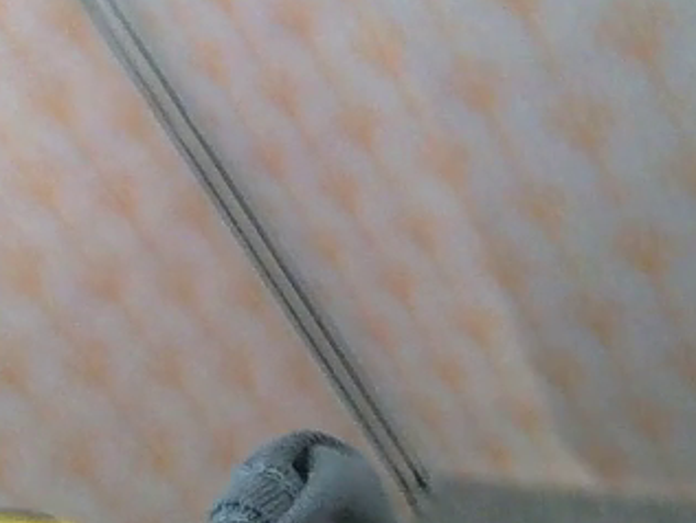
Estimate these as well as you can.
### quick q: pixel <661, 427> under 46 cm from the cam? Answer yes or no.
no

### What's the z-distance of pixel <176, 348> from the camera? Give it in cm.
The camera is 94.2 cm from pixel <176, 348>.

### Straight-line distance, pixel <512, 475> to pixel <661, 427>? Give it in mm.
Somewhere around 229 mm.

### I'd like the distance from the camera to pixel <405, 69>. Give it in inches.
That's 30.3 in.

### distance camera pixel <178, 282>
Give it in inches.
Approximately 37.5 in.

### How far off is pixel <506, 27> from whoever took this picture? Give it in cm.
Maybe 69.1 cm.

